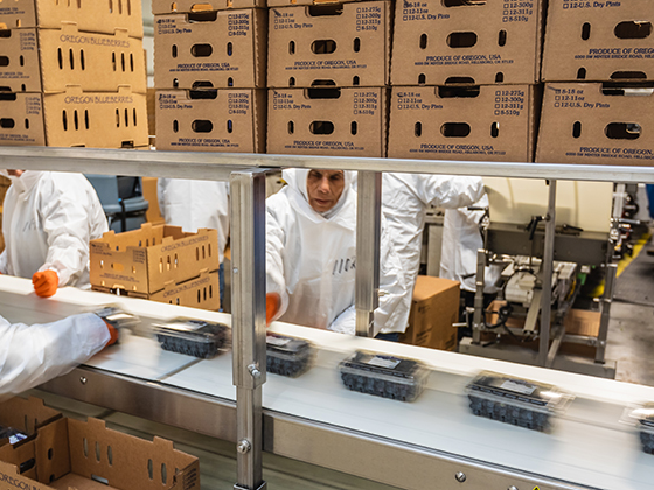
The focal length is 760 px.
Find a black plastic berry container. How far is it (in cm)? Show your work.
Position in the image: (514, 400)
Opposite edges: (465, 390), (561, 408)
Span in pixels = √((561 - 465)² + (408 - 390)²) = 98 px
Actual span ≈ 20.9 cm
Distance = focal length · actual span / span in pixels = 760 · 20.9 / 98 = 162.1 cm
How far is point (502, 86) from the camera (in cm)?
145.3
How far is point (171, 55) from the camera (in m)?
1.713
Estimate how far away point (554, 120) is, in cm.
142.6
